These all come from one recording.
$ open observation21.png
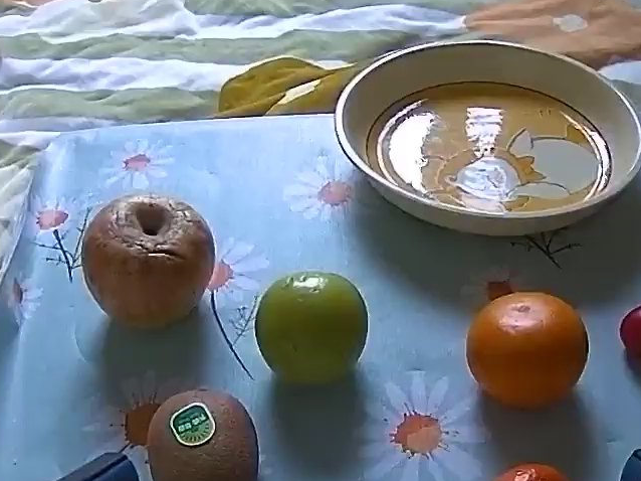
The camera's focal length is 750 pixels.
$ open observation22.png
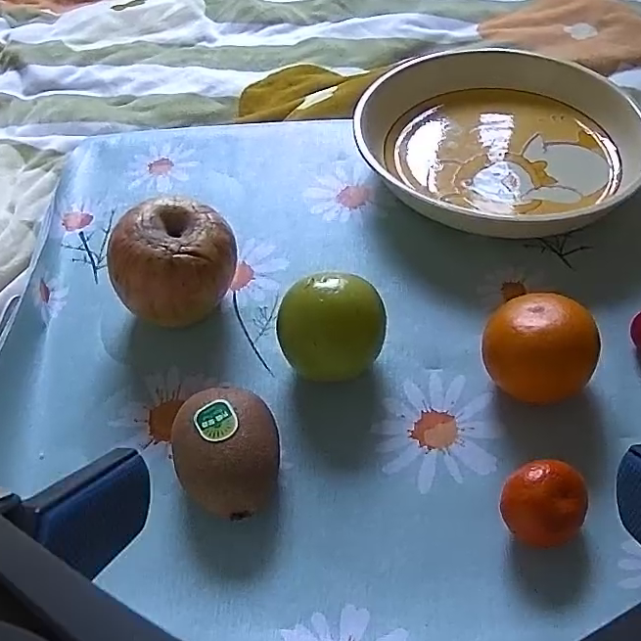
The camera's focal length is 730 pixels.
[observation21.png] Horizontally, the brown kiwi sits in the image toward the left.
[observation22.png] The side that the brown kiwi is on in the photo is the left.
